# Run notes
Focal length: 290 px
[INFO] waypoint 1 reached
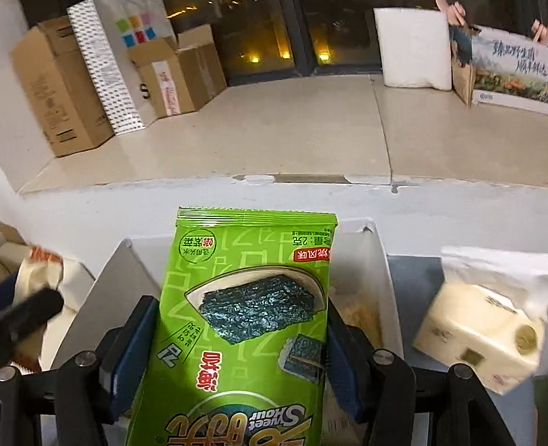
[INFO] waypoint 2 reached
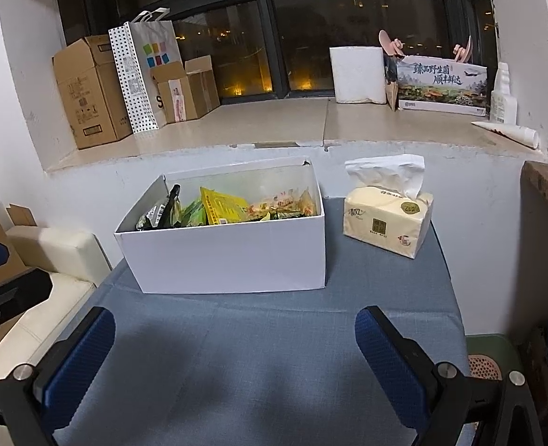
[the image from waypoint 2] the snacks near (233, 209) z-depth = 479mm
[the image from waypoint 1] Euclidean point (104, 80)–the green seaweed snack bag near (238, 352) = 752mm
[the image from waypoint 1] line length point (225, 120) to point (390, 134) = 327mm
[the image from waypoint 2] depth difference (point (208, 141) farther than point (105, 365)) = 342mm
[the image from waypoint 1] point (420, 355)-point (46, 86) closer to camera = Point (420, 355)
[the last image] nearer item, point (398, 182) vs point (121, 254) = Point (398, 182)
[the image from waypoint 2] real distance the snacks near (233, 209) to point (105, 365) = 315mm
